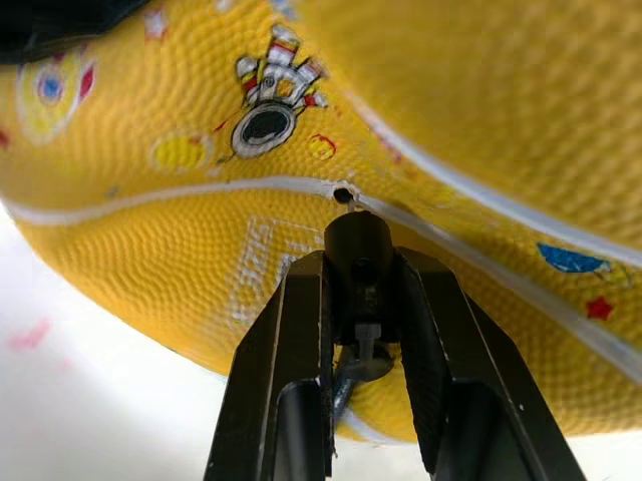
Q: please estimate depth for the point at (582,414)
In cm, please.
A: 8.4 centimeters
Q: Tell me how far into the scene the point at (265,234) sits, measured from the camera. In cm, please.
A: 11.0 centimeters
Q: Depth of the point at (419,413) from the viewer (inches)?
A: 2.9 inches
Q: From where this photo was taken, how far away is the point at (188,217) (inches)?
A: 4.2 inches
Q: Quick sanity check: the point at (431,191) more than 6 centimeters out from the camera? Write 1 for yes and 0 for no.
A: 1
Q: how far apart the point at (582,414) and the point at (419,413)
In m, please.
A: 0.040 meters
